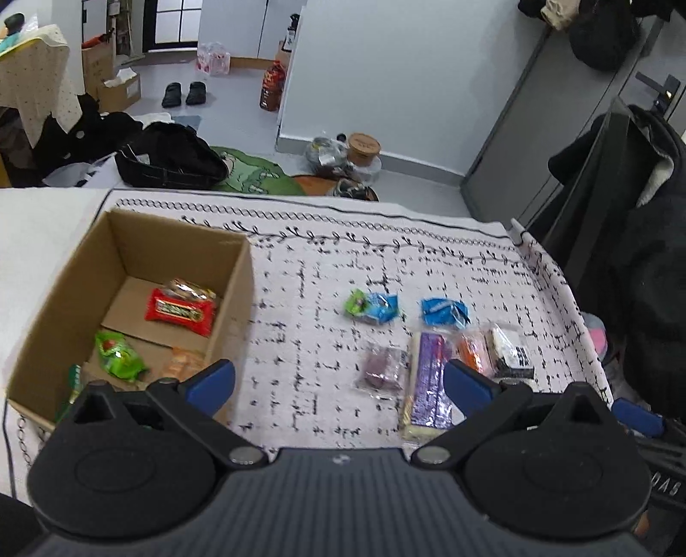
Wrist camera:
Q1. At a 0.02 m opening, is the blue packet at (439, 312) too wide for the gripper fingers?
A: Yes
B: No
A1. A: Yes

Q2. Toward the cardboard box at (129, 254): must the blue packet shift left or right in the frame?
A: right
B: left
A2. B: left

